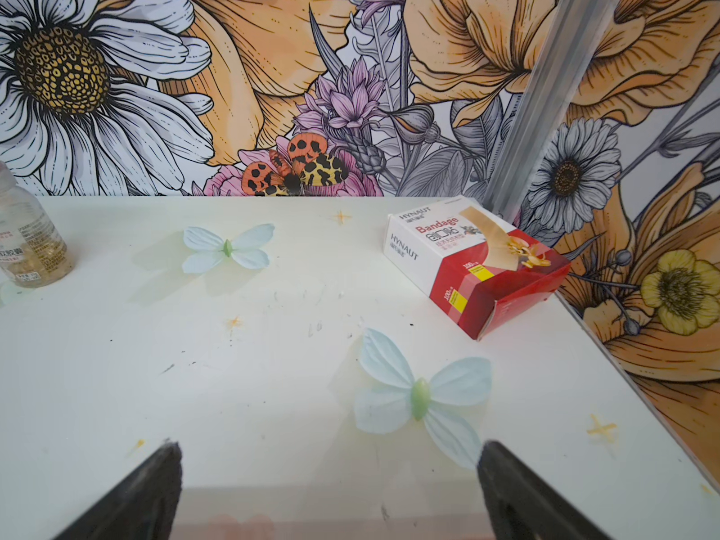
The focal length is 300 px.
Q1. Give me the direct distance from the red-and-white bandage box at [476, 266] to the small brownish vial at [8, 224]. [centimeters] Round it.
A1. 39 cm

Q2. Depth estimate for the red-and-white bandage box at [476, 266], please. [centimeters] Round it.
A2. 26 cm

Q3. depth of the small brownish vial at [8, 224]
[centimeters] Round it.
A3. 22 cm

